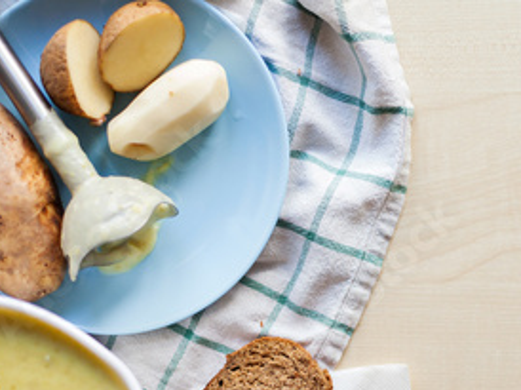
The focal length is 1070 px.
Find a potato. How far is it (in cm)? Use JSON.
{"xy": [0, 200], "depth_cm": 72.1}
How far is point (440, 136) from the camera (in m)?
0.805
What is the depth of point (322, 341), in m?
0.793
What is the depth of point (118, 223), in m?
0.731
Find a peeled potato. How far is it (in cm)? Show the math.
Pixel: (170, 111)
Endpoints: (113, 151), (225, 73)
Span in the image = sqrt((225 - 113)**2 + (151 - 73)**2) = 136 px
True span ~ 9.6 cm
Distance from the camera = focal length * true span / span in the image = 1070 * 9.6 / 136 = 75.5 cm
